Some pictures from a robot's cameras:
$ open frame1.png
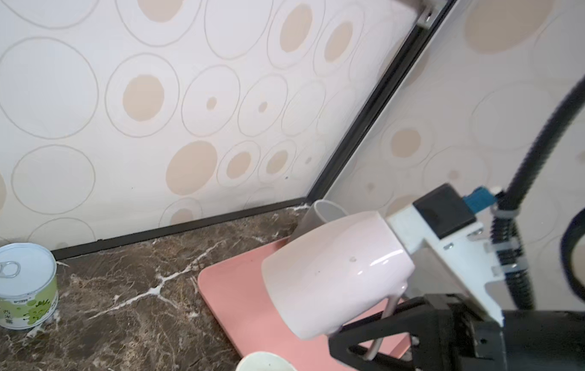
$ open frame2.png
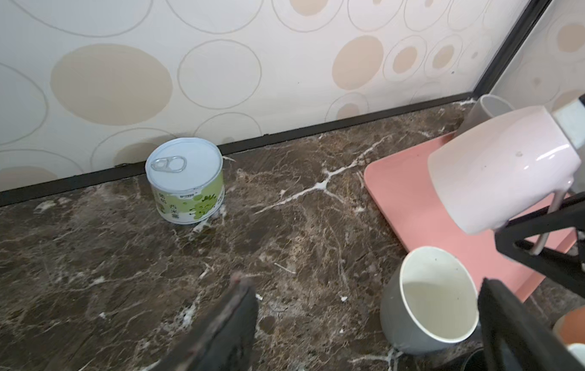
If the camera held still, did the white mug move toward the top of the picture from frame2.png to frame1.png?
No.
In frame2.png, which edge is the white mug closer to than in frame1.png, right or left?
Right.
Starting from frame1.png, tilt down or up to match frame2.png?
Down.
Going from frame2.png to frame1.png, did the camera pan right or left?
Right.
